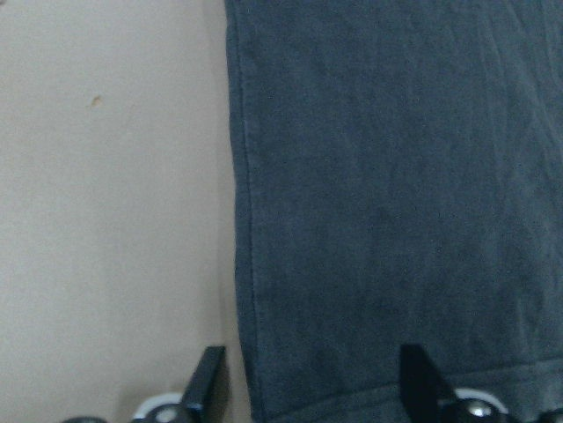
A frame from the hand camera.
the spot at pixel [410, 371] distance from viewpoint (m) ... 0.126
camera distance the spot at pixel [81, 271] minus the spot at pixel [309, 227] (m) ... -0.030
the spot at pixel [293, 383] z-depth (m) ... 0.164
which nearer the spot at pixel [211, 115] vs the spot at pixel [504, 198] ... spot at pixel [211, 115]
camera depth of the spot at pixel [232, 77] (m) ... 0.188
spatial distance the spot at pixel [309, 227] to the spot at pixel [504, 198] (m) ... 0.116
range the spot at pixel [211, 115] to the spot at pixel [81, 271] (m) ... 0.081
